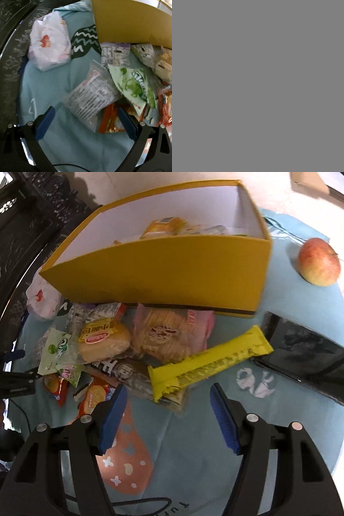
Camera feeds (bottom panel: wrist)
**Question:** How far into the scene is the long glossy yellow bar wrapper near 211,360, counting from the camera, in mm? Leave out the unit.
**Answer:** 148

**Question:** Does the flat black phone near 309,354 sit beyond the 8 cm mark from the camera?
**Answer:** Yes.

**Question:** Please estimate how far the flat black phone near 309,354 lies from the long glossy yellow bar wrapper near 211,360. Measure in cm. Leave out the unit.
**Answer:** 13.1

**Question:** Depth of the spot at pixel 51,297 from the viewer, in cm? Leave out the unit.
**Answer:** 29.7

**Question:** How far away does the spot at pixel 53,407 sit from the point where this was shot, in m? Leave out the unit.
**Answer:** 0.222

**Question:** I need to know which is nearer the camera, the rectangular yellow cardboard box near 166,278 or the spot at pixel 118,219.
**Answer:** rectangular yellow cardboard box near 166,278

